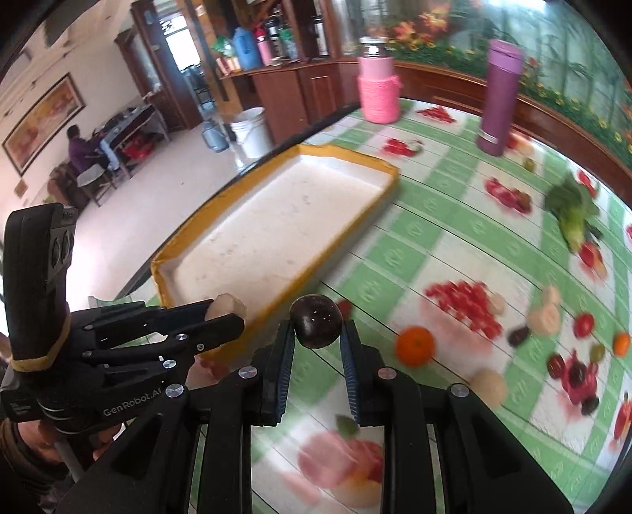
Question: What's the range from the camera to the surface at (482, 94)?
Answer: 68.9 centimetres

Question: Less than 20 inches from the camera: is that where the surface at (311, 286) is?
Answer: Yep

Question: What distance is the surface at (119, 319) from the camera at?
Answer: 12.7 centimetres

